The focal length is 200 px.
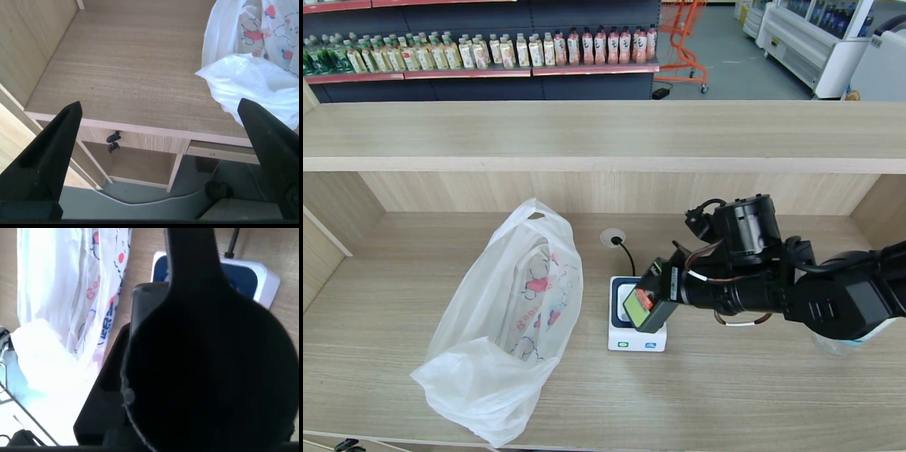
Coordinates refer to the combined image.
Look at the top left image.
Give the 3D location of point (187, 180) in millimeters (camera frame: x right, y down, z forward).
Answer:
(176, 321, 959)

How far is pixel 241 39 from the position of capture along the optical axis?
428 mm

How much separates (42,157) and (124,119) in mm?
268

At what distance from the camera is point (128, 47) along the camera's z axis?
445mm

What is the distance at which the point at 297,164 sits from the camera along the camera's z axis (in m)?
0.082

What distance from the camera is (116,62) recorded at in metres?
0.422

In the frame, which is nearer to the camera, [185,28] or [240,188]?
[185,28]

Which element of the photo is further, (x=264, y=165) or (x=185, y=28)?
(x=185, y=28)

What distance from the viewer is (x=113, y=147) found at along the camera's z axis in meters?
0.407

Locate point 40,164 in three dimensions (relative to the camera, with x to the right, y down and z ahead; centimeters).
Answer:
(-4.5, 2.2, 8.1)

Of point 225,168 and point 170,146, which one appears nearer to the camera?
point 170,146

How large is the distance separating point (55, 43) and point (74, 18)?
0.355 feet

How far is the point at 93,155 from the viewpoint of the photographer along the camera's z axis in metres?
0.641

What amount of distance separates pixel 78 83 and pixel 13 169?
34.1cm

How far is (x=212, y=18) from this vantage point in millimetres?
370

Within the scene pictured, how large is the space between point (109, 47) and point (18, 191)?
0.417 meters

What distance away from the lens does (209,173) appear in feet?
3.189
